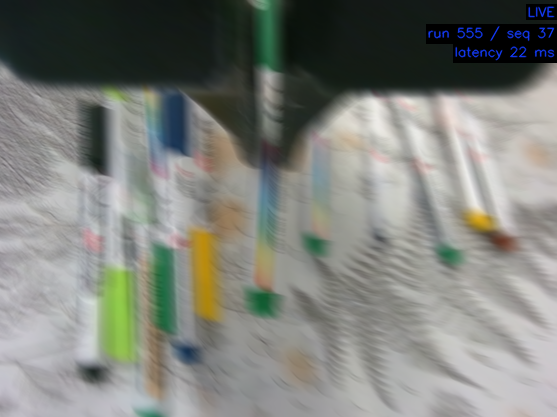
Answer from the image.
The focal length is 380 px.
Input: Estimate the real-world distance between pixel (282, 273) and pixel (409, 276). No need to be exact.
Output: About 7 centimeters
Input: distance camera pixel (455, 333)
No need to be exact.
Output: About 19 centimeters
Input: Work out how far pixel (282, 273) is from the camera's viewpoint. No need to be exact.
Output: About 19 centimeters
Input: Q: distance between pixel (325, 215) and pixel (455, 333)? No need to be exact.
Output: About 9 centimeters
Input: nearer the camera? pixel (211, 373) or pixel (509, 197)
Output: Pixel (211, 373)
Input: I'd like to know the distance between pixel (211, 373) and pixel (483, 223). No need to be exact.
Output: About 16 centimeters
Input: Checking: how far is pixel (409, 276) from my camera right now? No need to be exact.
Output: About 20 centimeters
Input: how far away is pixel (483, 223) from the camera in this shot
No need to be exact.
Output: About 20 centimeters
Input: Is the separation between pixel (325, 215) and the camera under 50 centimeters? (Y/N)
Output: Y
